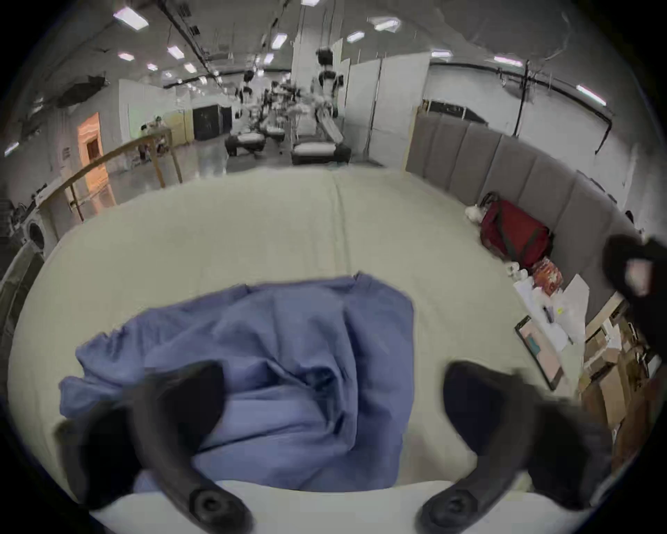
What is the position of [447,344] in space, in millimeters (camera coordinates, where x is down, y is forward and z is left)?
(108, 236, -160)

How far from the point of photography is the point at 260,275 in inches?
11.79

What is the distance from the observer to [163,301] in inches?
9.13

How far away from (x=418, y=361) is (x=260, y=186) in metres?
0.637

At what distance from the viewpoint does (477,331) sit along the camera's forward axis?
252mm

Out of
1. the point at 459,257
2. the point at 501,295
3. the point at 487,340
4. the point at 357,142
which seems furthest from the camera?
the point at 357,142

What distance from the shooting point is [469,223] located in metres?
0.555

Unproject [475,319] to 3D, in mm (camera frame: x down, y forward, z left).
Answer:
(87, 271, -239)

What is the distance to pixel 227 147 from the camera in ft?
8.578

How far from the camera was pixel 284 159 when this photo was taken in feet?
8.811

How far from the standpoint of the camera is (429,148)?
0.769m

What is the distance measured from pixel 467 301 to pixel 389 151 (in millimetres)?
2806

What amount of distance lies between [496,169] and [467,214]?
222mm

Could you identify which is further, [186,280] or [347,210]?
[347,210]

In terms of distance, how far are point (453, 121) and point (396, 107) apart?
6.952ft

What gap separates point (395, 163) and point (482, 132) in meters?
2.154

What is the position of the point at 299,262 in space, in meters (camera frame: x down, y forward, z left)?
(-0.008, 0.330, 0.058)

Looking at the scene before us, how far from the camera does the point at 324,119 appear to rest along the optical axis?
186.7 centimetres

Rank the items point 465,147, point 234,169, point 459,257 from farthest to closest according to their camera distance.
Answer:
point 234,169 > point 465,147 > point 459,257

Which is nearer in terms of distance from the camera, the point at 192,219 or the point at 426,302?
the point at 426,302

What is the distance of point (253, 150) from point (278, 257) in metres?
3.424

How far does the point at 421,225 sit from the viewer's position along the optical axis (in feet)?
1.577

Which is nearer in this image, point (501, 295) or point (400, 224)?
point (501, 295)
